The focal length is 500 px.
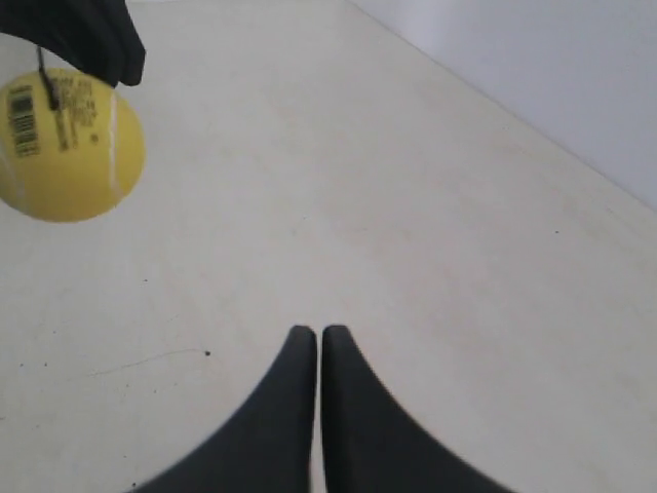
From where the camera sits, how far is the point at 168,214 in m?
0.45

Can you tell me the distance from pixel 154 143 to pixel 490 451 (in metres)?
0.42

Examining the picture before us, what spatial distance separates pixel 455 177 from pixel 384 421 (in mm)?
510

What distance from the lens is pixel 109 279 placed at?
1.238 ft

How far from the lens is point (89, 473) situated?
271 millimetres

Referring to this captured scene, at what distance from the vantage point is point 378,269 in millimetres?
427

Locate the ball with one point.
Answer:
(67, 144)

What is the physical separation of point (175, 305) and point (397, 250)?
0.640 ft

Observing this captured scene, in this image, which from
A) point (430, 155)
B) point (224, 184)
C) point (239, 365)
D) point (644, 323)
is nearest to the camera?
point (239, 365)

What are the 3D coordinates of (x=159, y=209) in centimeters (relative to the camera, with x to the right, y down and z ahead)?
(-14.8, -1.4, 44.8)

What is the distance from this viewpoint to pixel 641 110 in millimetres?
522

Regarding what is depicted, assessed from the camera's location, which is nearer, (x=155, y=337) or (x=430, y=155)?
(x=155, y=337)

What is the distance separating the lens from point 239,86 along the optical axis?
2.179 ft

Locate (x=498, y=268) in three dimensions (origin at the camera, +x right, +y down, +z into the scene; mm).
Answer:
(152, 38, 449)

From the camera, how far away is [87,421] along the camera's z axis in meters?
0.29

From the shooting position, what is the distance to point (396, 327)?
380mm

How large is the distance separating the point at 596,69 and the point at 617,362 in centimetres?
32.8

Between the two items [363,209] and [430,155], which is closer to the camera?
[363,209]
